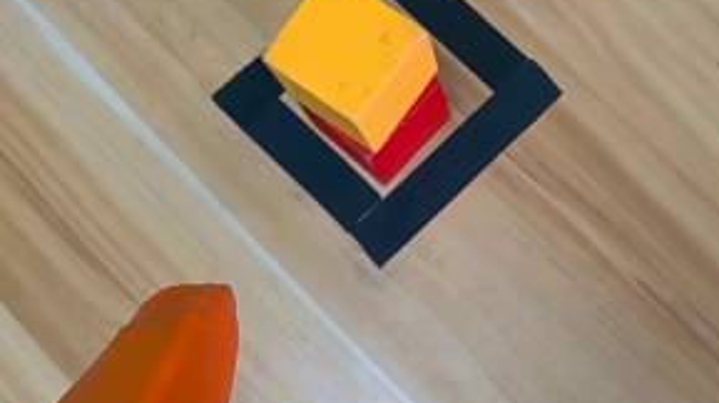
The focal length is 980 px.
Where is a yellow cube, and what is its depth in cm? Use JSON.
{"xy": [354, 60], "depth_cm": 31.8}
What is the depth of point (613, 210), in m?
0.39
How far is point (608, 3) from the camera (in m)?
0.40
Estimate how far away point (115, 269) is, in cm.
39.4
